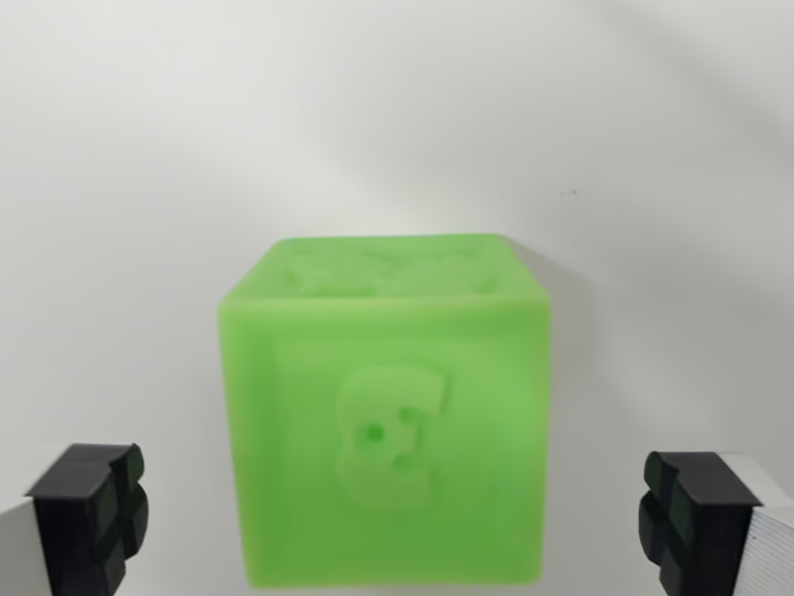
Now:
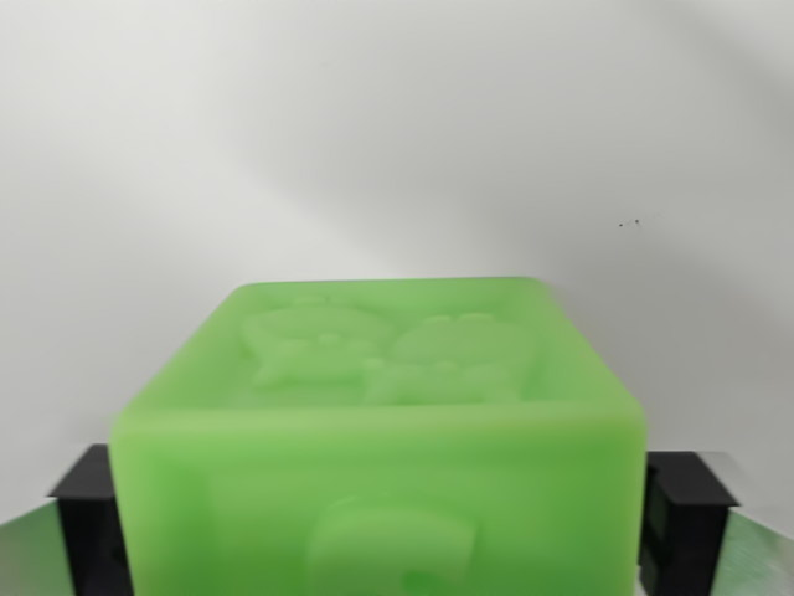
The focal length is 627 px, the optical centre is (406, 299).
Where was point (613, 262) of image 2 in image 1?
[555, 220]
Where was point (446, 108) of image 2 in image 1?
[432, 106]
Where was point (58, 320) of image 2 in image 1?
[148, 263]
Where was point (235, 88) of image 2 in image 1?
[281, 92]
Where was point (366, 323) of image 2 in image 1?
[376, 257]
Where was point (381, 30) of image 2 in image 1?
[386, 51]
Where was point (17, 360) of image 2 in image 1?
[116, 293]
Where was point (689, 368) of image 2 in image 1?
[613, 299]
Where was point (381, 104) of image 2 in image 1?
[386, 104]
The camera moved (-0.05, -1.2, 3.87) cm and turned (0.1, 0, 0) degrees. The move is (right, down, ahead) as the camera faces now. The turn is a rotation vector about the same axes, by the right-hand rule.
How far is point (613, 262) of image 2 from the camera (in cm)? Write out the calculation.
In image 1: (555, 220)
Lens distortion: small
With the camera's turn undone = (555, 220) rotated by (-0.1, 0, 0) degrees = (555, 221)
Disparity in x = 555 - 613 = -58 px
Pixels from centre = 555 - 406 = 149 px
Depth = (focal length × move right - pixels from centre × move ahead) / disparity = (627 × (-0.05) - 149 × 3.87) / (-58) = (-31.35 - 576.63) / (-58) = -607.98 / (-58) = 10.5 cm
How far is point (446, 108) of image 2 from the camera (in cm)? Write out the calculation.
In image 1: (432, 106)
Lens distortion: small
With the camera's turn undone = (432, 106) rotated by (-0.1, 0, 0) degrees = (432, 107)
Disparity in x = 432 - 446 = -14 px
Pixels from centre = 432 - 406 = 26 px
Depth = (focal length × move right - pixels from centre × move ahead) / disparity = (627 × (-0.05) - 26 × 3.87) / (-14) = (-31.35 - 100.62) / (-14) = -131.97 / (-14) = 9.4 cm
